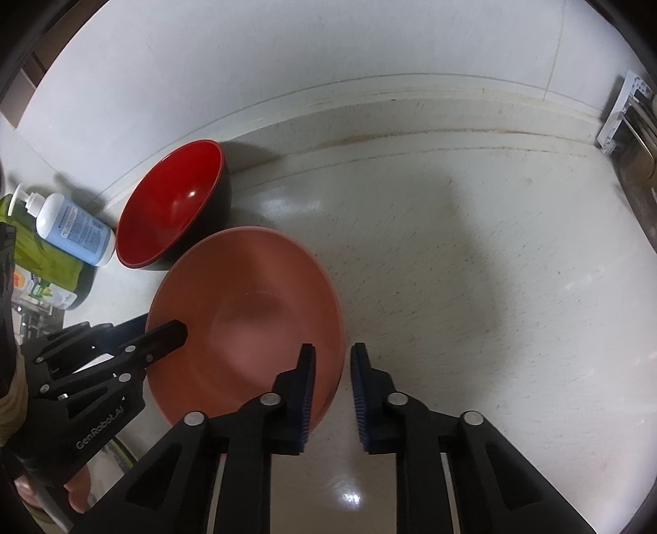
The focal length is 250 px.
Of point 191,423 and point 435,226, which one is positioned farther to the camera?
point 435,226

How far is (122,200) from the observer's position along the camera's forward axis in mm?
220

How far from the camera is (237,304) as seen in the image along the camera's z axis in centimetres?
16.3

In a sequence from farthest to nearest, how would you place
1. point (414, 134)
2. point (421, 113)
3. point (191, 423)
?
point (414, 134) → point (421, 113) → point (191, 423)

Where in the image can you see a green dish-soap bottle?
(41, 263)

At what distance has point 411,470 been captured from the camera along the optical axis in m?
0.048

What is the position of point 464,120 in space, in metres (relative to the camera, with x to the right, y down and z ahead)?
(0.132, -0.162, 0.189)

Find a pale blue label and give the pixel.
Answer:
(74, 230)

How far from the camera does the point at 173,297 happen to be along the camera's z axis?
5.59 inches

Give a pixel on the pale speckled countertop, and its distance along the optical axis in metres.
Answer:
[472, 267], 0.157 metres

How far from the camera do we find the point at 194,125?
0.179m

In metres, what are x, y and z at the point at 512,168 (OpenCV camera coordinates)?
(0.172, -0.110, 0.178)

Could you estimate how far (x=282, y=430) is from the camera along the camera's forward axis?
6.7cm

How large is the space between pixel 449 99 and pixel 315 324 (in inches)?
8.97

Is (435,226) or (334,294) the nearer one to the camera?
(334,294)

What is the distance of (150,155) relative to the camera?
0.633 feet

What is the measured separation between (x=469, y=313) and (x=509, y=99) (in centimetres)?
22.6

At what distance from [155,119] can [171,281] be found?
16.6cm

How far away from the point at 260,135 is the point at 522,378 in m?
0.287

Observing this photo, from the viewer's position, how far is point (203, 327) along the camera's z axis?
0.156 m
